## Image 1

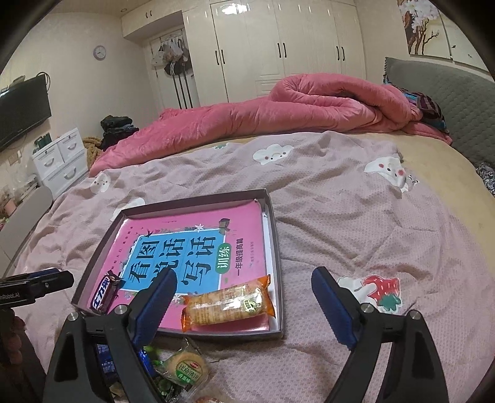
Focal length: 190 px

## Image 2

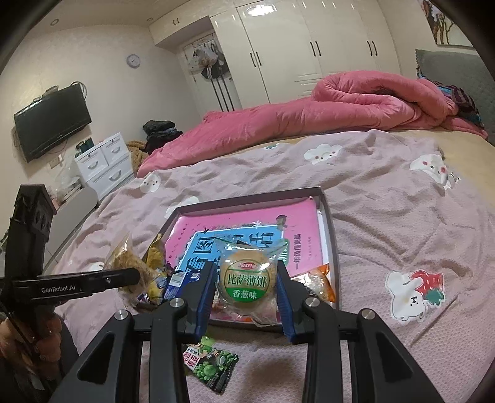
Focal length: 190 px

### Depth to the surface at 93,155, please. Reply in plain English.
The z-distance from the camera to the surface at 93,155 is 1096 mm.

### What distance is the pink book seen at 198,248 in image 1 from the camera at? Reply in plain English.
The pink book seen at 198,248 in image 1 lies at roughly 270 mm from the camera.

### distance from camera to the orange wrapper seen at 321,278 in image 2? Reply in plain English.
The distance between the lens and the orange wrapper seen at 321,278 in image 2 is 182 mm.

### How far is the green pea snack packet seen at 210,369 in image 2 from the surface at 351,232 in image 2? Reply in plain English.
The real-world distance between the green pea snack packet seen at 210,369 in image 2 and the surface at 351,232 in image 2 is approximately 245 mm.

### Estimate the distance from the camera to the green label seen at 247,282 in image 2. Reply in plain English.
The green label seen at 247,282 in image 2 sits 102 mm from the camera.

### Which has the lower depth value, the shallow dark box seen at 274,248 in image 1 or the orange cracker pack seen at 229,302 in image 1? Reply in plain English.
Measured from the camera, the closer of the shallow dark box seen at 274,248 in image 1 and the orange cracker pack seen at 229,302 in image 1 is the orange cracker pack.

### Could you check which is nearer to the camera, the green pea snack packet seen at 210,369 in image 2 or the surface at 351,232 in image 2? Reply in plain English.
Of the green pea snack packet seen at 210,369 in image 2 and the surface at 351,232 in image 2, the camera is closer to the green pea snack packet seen at 210,369 in image 2.

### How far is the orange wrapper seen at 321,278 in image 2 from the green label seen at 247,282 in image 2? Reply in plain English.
The distance from the orange wrapper seen at 321,278 in image 2 to the green label seen at 247,282 in image 2 is 117 mm.

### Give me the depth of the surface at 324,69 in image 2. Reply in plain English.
The camera sees the surface at 324,69 in image 2 at a depth of 1706 mm.

